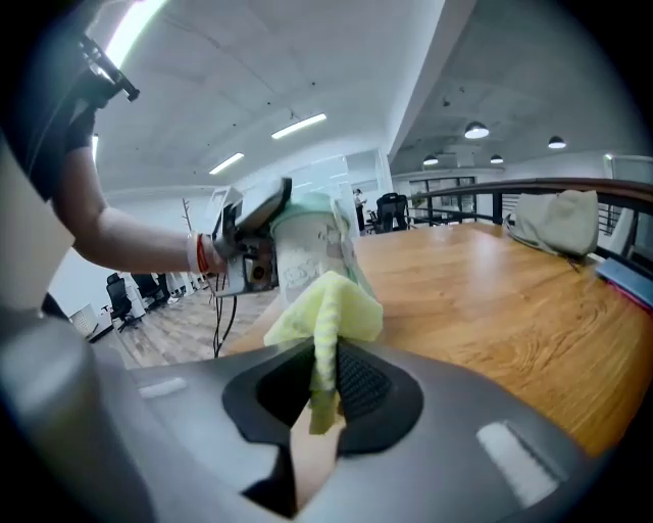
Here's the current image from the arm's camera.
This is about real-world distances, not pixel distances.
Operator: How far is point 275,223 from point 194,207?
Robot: About 5.47 m
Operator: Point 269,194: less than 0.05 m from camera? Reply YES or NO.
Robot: NO
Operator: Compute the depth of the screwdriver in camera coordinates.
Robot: Can't see any screwdriver
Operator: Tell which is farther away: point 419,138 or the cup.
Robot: Point 419,138
